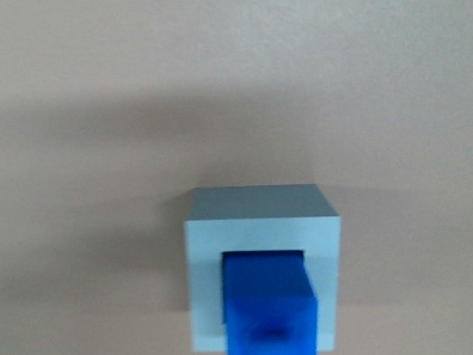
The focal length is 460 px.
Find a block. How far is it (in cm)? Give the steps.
Location: (269, 298)
Edge pixels: (225, 314), (317, 314)
Apparent size = 317 - 225 = 92 px
Physical size ≈ 4.5 cm
Distance from the camera = focal length · physical size / apparent size = 460 · 4.5 / 92 = 22.5 cm
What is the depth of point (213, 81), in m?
0.322
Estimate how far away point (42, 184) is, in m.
0.353
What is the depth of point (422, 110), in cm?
31.9
